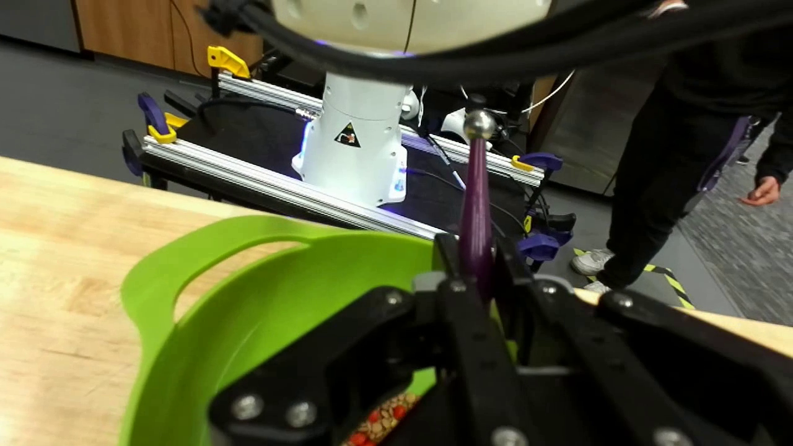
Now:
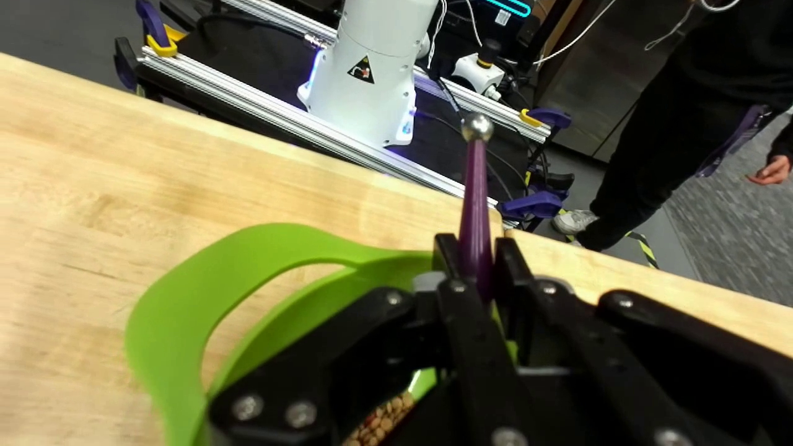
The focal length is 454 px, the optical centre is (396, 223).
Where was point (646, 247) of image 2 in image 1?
[674, 281]
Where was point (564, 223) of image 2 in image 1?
[583, 264]
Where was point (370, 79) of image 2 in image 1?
[356, 143]
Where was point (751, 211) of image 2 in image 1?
[779, 233]
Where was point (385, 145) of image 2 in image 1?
[379, 204]
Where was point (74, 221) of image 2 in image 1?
[55, 306]
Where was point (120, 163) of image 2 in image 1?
[103, 246]
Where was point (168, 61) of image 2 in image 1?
[168, 146]
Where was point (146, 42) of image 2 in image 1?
[148, 132]
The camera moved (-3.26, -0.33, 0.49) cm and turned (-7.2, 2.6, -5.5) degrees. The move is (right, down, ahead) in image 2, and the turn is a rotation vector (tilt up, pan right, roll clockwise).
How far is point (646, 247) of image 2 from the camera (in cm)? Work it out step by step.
Match in image 1: (674, 281)
Lens distortion: small
Corrected for the turn = (674, 281) rotated by (7.2, -2.6, 5.5) degrees = (640, 247)
Disparity in x = 640 - 646 = -6 px, too small to triangulate
Depth by eye ~ 222.7 cm
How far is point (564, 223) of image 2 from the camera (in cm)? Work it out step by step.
Match in image 1: (583, 264)
Lens distortion: small
Corrected for the turn = (583, 264) rotated by (7.2, -2.6, 5.5) degrees = (556, 223)
Disparity in x = 556 - 564 = -8 px, too small to triangulate
Depth by eye ~ 202.0 cm
